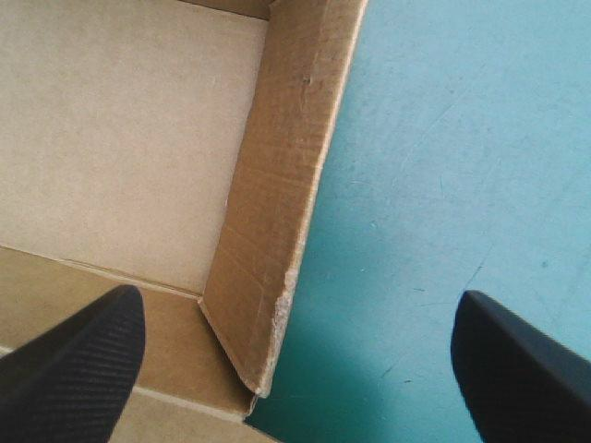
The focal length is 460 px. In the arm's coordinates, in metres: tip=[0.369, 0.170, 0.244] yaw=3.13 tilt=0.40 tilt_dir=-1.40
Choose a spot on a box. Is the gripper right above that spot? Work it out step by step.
Box: at (169, 124)
Where the gripper would land: (315, 261)
Error right in the image ≈ -0.092 m
Error up in the image ≈ 0.084 m
Image right, in the arm's axes = (cos(yaw), sin(yaw)) = (cos(3.13), sin(3.13)) = (-1.000, 0.012)
Image up, in the arm's axes = (-sin(yaw), cos(yaw)) = (-0.012, -1.000)
Move = error right × image right + error up × image up = -0.092 × (-1.000, 0.012) + 0.084 × (-0.012, -1.000) = (0.091, -0.085) m
New position = tip + move = (0.369, 0.170) + (0.091, -0.085) = (0.460, 0.085) m
Length of the move = √(0.091² + (-0.085)²) = 0.125 m
Lined up (within 0.02 m)? 0.125 ≥ 0.02, so no
